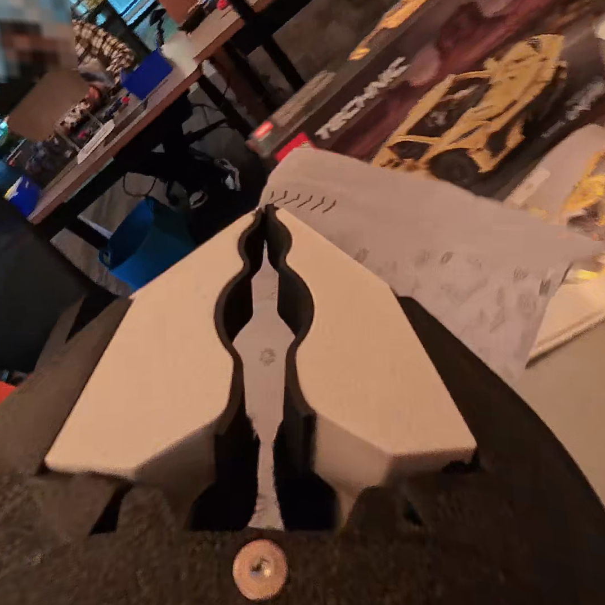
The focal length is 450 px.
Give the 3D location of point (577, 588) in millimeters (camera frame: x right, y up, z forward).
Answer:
(31, -32, 58)

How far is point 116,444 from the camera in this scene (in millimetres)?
68

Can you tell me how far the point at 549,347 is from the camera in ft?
1.581

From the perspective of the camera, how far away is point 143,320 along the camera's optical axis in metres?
0.088

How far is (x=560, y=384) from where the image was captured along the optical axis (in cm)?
46.6

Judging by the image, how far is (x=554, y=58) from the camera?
519mm

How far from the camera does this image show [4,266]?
3.486 ft

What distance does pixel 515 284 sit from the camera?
17.9cm

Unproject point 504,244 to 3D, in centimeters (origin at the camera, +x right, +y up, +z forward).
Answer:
(7.6, 2.4, 17.6)

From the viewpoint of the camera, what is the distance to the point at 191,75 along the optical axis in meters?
1.569

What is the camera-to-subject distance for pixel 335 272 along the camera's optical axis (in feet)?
0.341
